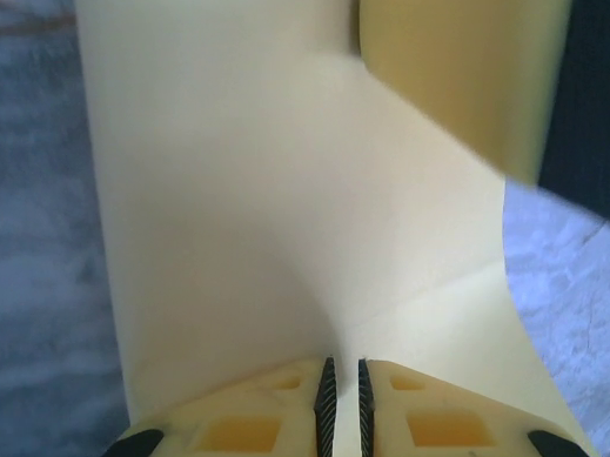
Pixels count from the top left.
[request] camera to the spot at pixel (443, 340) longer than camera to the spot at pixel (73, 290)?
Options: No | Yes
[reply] Yes
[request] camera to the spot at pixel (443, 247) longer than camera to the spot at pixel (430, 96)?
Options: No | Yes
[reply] Yes
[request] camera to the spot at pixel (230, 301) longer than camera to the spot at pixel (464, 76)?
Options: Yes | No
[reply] Yes
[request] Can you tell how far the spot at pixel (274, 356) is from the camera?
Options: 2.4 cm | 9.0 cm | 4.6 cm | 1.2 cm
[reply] 9.0 cm
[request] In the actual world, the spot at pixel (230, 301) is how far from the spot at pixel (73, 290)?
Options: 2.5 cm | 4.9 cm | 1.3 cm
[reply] 2.5 cm
